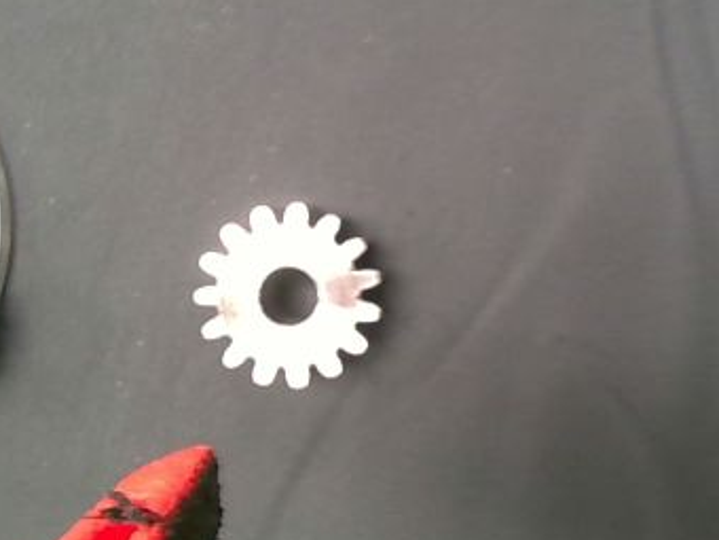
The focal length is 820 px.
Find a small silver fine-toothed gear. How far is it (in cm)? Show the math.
Pixel: (275, 246)
Edges: (224, 226), (339, 353)
Size in pixels = sqrt((339 - 224)^2 + (353 - 226)^2) = 171 px
True size: about 4.8 cm
Depth = focal length * true size / size in pixels = 820 * 4.8 / 171 = 23.0 cm
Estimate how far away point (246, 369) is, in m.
0.254
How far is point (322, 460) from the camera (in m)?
0.257
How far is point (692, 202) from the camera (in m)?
0.262
